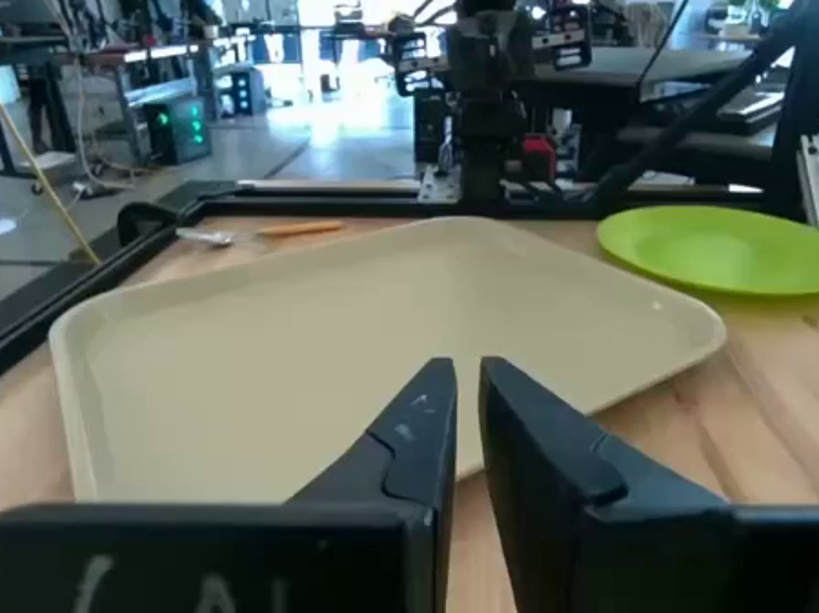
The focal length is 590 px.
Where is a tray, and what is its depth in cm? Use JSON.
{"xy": [233, 366], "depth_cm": 44.3}
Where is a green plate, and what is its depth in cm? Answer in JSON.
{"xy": [723, 250], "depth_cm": 62.3}
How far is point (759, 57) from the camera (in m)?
0.650
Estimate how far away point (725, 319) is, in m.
0.495
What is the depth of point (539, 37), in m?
0.577
